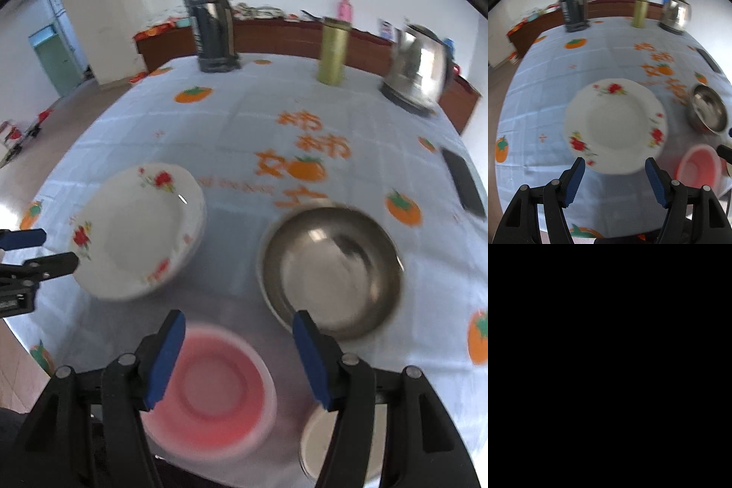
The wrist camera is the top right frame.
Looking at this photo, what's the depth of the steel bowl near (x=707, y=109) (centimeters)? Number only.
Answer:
20.6
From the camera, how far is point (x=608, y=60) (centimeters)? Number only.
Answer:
30.7
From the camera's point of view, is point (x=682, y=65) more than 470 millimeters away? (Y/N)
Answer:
N
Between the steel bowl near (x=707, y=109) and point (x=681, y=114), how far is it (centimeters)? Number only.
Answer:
7.6
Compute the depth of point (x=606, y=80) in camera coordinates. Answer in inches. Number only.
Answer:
8.7
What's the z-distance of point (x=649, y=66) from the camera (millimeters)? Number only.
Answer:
295
